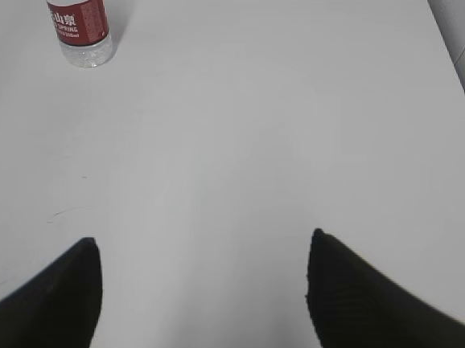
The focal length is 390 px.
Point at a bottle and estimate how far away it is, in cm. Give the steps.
Pixel: (80, 20)
Opposite edges: (58, 36), (107, 25)
Apparent size = √((107 - 58)² + (36 - 25)²) = 50 px
Actual size ≈ 5.9 cm
Distance = focal length × actual size / apparent size = 390 × 5.9 / 50 = 46.0 cm
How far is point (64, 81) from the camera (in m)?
0.491
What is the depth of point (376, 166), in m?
0.430
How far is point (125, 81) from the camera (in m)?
0.497
